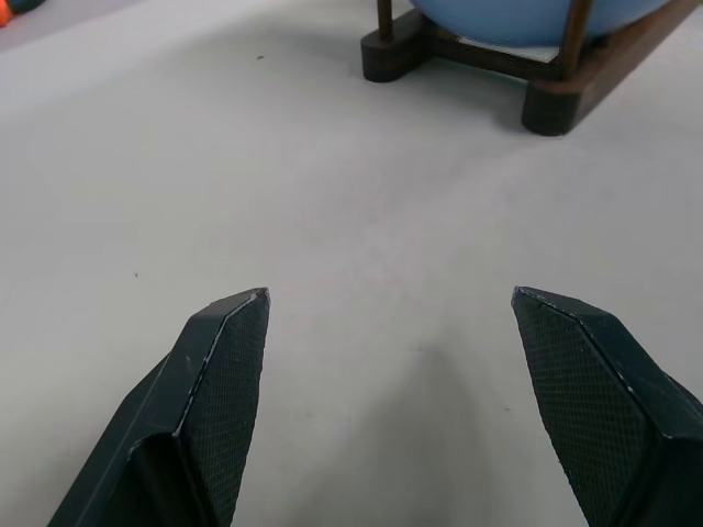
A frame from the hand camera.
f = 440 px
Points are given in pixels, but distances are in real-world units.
Query: Can you estimate how far pixel (320, 205) is from pixel (674, 23)? A rough figure will do. Tell me briefly.
Result: Estimated: 23 cm.
Query: Work out how far pixel (508, 499) is from pixel (236, 406). A rough figure will do. Answer in a sentence.
Result: It comes to 6 cm.
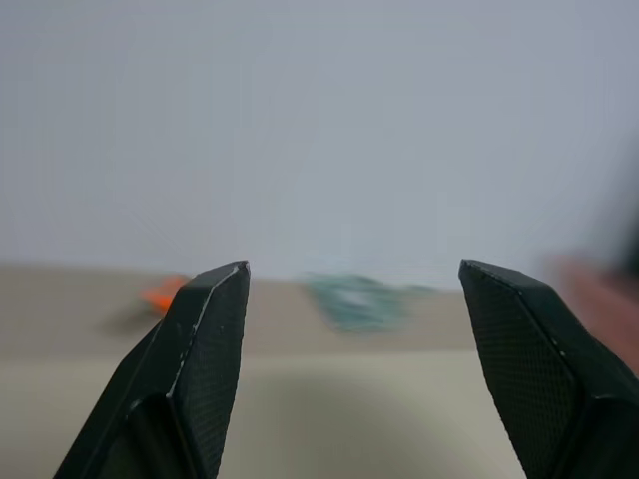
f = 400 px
Query: Can you estimate how far pixel (522, 323) is from pixel (580, 227)? A rough figure will do. Tell me briefly.
Result: Estimated: 93 cm.
Query: Work out how far pixel (545, 382) is from pixel (224, 280). A rough figure will do. Answer in a sentence.
Result: It comes to 6 cm.
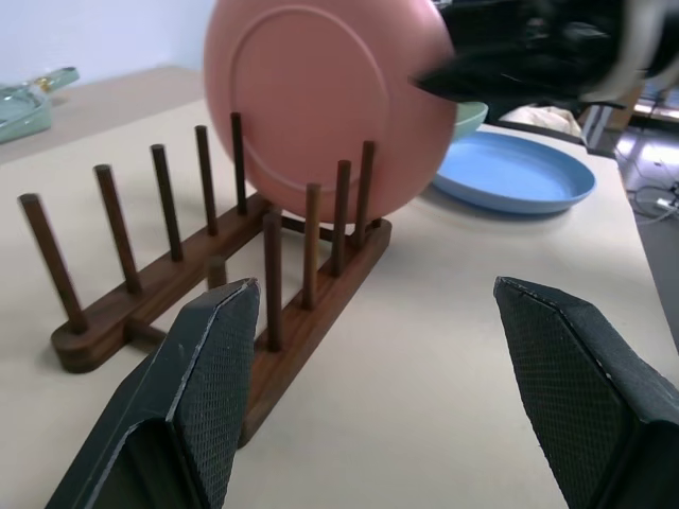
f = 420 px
Query: Can you estimate how far pixel (389, 182) is from pixel (225, 313)? A rough figure will do. Tell me briefly.
Result: Estimated: 21 cm.
Query: Work out how far pixel (554, 448) is from pixel (411, 42). A rough figure will do. Answer in a sentence.
Result: It comes to 22 cm.
